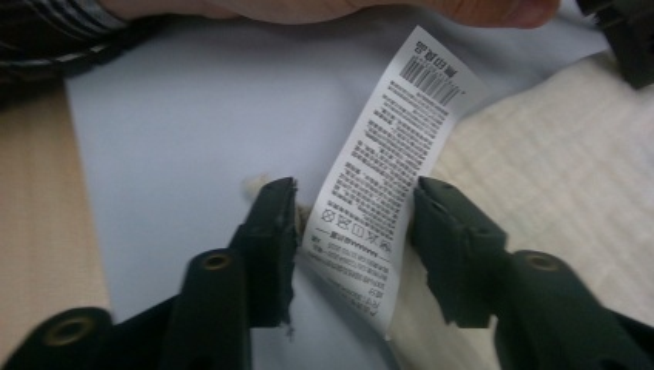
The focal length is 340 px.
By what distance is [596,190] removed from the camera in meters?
0.12

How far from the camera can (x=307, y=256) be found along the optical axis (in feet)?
0.37

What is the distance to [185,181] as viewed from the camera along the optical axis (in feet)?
0.41

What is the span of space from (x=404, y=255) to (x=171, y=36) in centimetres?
14.3

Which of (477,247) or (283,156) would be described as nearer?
(477,247)

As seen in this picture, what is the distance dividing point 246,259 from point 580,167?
0.409ft

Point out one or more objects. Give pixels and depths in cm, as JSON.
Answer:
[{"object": "white care label", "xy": [386, 165], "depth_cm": 12.3}]

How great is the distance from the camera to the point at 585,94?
0.13 metres

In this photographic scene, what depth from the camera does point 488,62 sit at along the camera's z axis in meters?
0.15

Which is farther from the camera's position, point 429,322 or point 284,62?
point 284,62

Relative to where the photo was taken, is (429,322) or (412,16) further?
(412,16)

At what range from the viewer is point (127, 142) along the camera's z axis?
0.13 meters

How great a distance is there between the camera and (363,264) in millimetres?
111

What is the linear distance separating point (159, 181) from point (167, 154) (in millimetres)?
12

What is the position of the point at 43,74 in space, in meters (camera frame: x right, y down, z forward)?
(-0.123, -0.048, 0.145)

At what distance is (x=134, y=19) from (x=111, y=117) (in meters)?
0.05

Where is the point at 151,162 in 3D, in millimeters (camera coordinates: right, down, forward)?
(-68, -9, 130)

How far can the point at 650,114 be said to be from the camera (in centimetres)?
12.9
